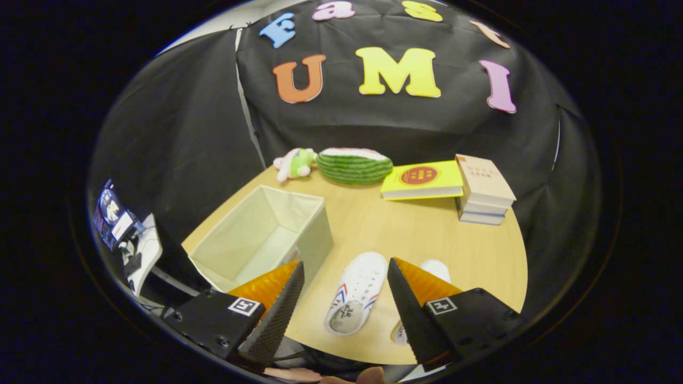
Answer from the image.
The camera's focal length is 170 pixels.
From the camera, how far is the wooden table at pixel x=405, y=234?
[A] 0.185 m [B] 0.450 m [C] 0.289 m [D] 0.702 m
[B]
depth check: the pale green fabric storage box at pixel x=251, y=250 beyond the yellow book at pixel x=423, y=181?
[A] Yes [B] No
[B]
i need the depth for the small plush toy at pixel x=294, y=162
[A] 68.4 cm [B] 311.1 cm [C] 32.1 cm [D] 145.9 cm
[A]
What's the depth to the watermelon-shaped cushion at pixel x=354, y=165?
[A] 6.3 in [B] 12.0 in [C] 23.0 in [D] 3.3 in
[C]
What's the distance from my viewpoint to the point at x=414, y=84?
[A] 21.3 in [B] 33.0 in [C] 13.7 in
[A]
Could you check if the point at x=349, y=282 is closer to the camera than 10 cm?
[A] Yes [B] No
[B]
